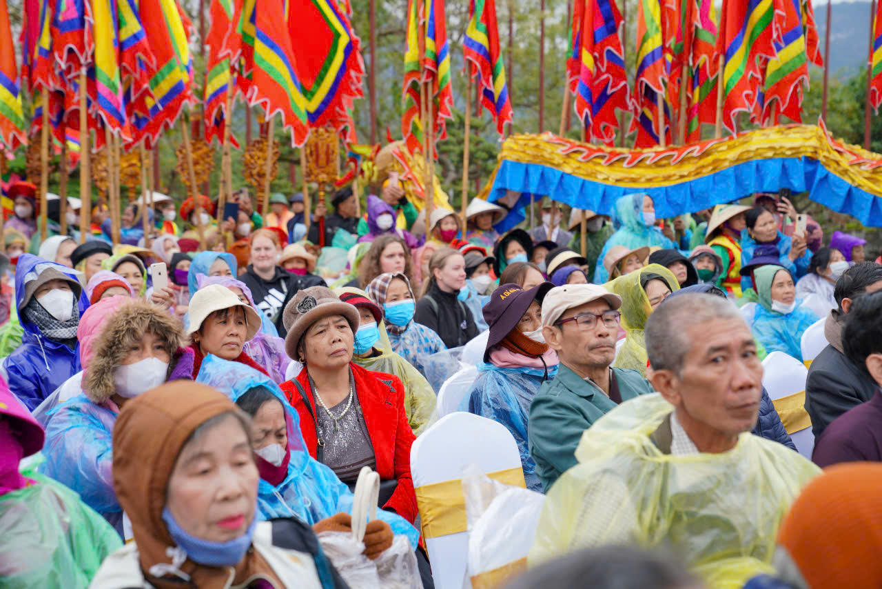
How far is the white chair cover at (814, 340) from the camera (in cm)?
493.8
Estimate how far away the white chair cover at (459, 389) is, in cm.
418.4
